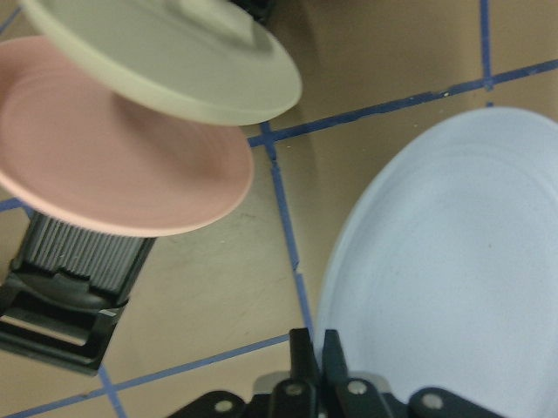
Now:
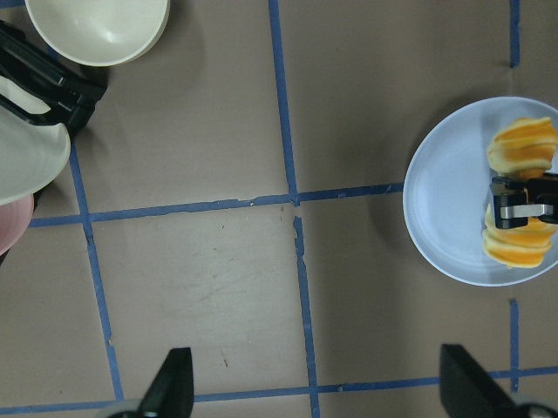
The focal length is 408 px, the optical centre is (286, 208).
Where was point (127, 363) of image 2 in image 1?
[318, 287]
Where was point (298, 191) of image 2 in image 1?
[492, 74]
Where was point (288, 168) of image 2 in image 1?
[484, 49]
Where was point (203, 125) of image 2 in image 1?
[398, 9]
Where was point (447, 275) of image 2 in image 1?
out of view
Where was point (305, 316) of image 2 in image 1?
hidden
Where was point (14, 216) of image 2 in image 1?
[227, 139]
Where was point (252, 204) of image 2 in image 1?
[446, 94]
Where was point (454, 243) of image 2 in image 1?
out of view
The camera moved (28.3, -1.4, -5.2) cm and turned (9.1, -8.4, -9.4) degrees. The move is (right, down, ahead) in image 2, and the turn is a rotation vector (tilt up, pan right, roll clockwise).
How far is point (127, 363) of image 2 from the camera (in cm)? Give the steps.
In image 1: (318, 287)
Lens distortion: small
Corrected for the turn = (318, 287) rotated by (-9.1, 8.4, 9.4) degrees = (362, 369)
Shift in x = 362 - 127 = 235 px
Pixels from centre = 362 - 286 = 76 px
Depth = (focal length × move right - pixels from centre × move ahead) / shift = (408 × 28.3 - 76 × (-5.2)) / 235 = (11546.4 - (-395.2)) / 235 = 11941.6 / 235 = 50.8 cm
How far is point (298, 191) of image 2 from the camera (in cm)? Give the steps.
In image 1: (492, 74)
Lens distortion: small
Corrected for the turn = (492, 74) rotated by (-9.1, 8.4, 9.4) degrees = (580, 176)
Shift in x = 580 - 298 = 282 px
Pixels from centre = 580 - 286 = 294 px
Depth = (focal length × move right - pixels from centre × move ahead) / shift = (408 × 28.3 - 294 × (-5.2)) / 282 = (11546.4 - (-1528.8)) / 282 = 13075.2 / 282 = 46.4 cm
